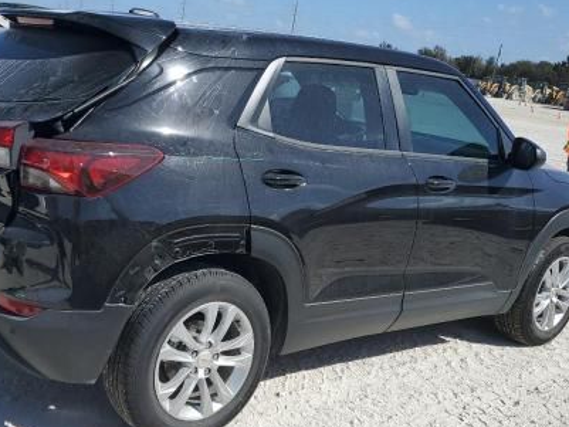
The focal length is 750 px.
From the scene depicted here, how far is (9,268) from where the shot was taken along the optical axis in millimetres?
2818

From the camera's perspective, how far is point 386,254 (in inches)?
152

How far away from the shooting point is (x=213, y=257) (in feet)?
10.5

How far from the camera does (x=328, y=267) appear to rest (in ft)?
11.7

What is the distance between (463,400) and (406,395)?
0.33 metres

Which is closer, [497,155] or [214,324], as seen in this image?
[214,324]

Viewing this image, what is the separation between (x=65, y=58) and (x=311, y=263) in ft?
4.63

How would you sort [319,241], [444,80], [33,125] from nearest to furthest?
[33,125] < [319,241] < [444,80]

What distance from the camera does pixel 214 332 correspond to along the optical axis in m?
3.23

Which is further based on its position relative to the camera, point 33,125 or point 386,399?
point 386,399

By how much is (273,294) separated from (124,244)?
2.89 ft

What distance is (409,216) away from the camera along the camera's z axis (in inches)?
154

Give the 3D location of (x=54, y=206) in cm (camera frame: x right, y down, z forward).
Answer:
(-86, -3, 274)

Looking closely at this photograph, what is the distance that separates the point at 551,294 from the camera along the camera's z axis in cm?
519

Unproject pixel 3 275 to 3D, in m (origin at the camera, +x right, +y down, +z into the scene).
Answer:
(-1.09, 0.24, 2.83)

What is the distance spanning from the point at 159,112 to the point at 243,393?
4.38 feet

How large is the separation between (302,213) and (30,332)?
128 centimetres

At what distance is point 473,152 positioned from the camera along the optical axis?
14.5 feet

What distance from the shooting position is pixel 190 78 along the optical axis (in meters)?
3.11

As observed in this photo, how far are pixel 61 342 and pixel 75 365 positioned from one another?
129 millimetres

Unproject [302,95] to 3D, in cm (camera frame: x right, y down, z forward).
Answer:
(8, -55, 354)

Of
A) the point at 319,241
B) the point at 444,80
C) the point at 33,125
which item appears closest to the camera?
the point at 33,125

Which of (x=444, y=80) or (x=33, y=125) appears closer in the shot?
(x=33, y=125)
